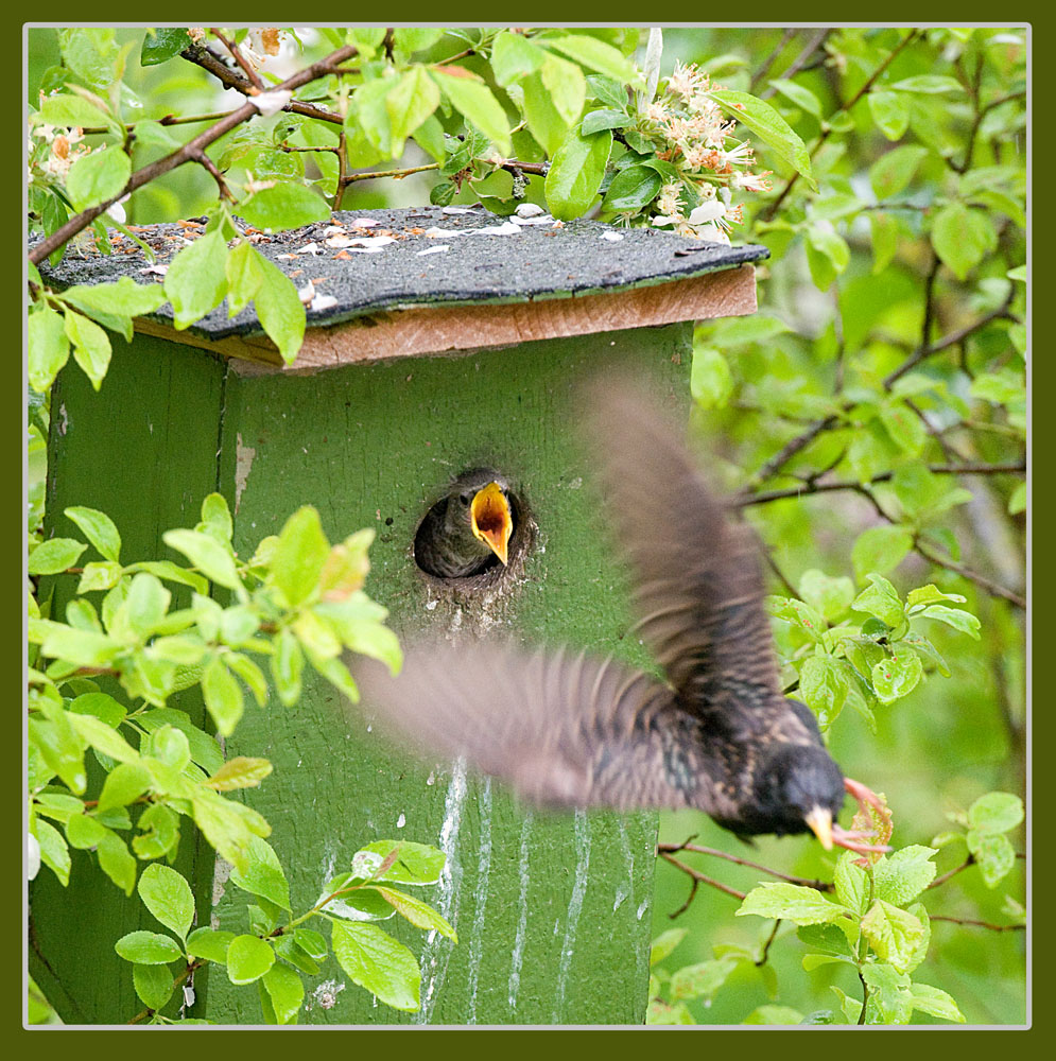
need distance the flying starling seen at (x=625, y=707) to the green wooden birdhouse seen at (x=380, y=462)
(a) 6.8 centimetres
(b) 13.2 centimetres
b
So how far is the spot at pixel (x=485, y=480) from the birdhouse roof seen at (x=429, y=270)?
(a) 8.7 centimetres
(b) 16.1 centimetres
a
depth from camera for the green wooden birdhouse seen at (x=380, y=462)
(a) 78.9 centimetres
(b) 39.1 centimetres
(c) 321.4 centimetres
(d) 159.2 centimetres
a
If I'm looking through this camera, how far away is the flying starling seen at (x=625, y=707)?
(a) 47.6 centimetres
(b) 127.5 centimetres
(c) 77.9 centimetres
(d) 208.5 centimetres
c
